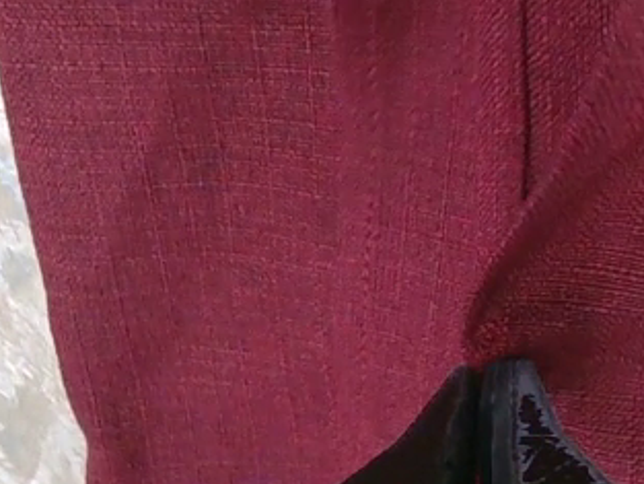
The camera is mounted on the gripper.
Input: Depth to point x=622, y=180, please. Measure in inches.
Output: 5.4 inches
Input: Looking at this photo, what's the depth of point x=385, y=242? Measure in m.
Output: 0.182 meters
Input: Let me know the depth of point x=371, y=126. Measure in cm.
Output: 17.5 centimeters
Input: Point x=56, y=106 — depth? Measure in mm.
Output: 203 millimeters
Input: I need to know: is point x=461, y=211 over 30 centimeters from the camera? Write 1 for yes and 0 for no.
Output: 0
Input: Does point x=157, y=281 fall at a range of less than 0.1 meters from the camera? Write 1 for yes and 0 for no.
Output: 0
